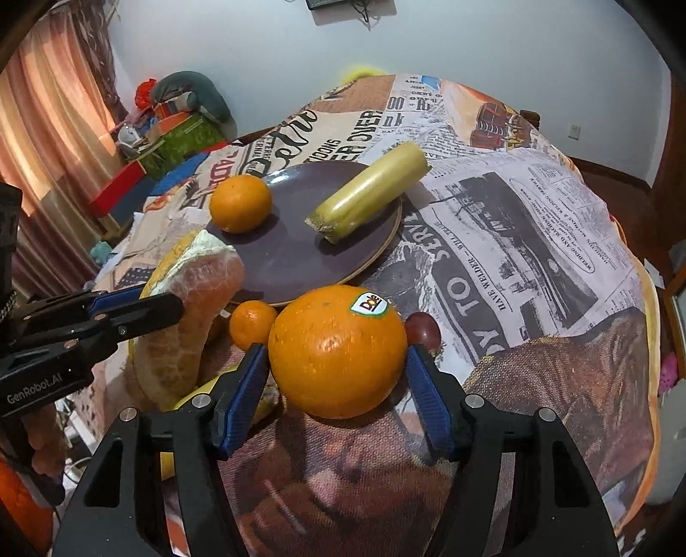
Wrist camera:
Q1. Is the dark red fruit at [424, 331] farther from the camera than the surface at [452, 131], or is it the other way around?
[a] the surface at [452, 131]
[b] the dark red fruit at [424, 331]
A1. a

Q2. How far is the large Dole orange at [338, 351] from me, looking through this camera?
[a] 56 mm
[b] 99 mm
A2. b

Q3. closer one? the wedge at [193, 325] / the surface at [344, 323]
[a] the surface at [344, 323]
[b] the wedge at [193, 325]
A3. a

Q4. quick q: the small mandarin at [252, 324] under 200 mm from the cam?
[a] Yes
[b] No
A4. a

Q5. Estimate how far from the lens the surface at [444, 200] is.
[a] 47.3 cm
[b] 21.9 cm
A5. b

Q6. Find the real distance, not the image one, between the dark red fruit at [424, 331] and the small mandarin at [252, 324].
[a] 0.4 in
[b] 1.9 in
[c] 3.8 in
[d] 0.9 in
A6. c

